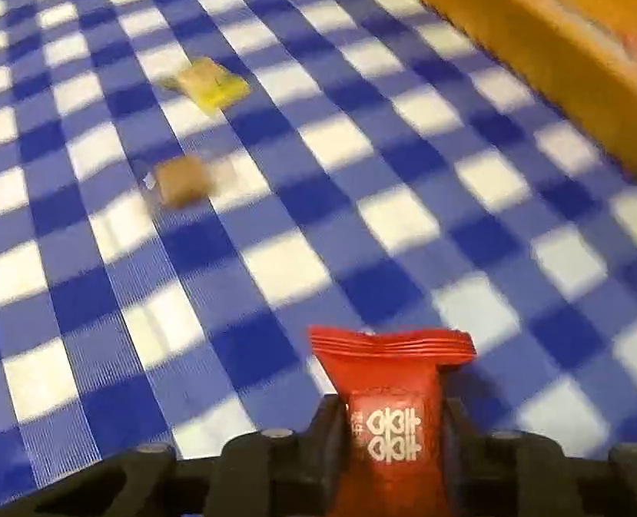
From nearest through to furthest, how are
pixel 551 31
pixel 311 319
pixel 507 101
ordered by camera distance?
1. pixel 311 319
2. pixel 551 31
3. pixel 507 101

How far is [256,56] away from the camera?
322 mm

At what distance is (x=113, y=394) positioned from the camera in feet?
0.65

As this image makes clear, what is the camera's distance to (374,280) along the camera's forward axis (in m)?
0.23

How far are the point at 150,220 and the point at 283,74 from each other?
0.12m

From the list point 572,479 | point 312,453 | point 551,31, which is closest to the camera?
point 572,479

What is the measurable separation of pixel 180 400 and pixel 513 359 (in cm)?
12.5

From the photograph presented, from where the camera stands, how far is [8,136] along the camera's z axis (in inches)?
11.18

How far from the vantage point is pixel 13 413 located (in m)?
0.19

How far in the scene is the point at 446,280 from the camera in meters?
0.23

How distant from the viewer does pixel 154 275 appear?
23.1 cm

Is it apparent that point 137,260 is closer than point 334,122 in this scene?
Yes

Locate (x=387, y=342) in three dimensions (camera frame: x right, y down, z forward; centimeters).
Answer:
(2.0, 2.4, 16.4)

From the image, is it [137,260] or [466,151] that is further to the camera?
[466,151]

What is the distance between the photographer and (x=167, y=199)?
24.5 cm

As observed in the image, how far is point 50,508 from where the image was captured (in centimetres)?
7.5

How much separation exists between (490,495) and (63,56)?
0.35 meters

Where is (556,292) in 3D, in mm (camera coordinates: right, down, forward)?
(99, 14, 225)

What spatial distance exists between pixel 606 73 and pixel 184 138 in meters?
0.21

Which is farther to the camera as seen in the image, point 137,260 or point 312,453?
point 137,260

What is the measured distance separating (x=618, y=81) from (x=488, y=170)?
3.05 inches

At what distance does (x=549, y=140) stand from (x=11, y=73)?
1.078ft

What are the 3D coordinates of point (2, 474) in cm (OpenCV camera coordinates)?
(-11.8, 7.7, 17.7)
